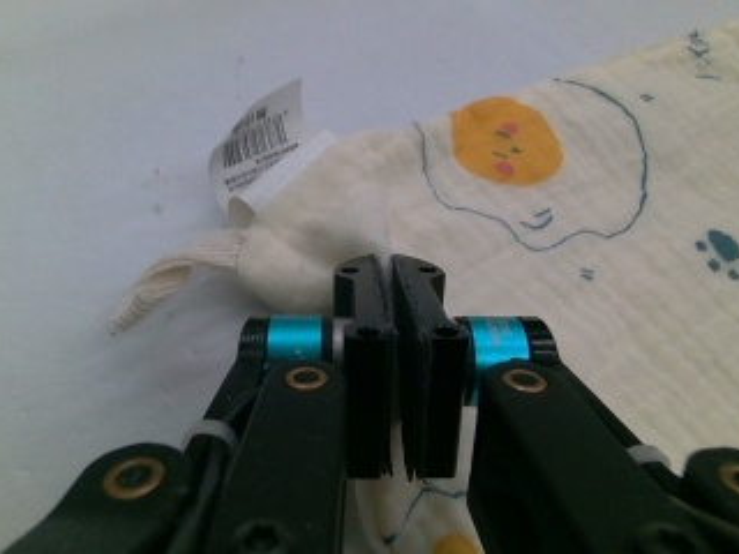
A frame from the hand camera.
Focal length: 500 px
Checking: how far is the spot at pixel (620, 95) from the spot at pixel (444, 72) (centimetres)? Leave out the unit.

6.3

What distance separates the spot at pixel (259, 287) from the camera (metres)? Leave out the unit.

0.096

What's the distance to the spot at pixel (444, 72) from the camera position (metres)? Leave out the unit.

0.170

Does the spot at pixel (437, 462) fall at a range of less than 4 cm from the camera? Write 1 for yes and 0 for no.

0

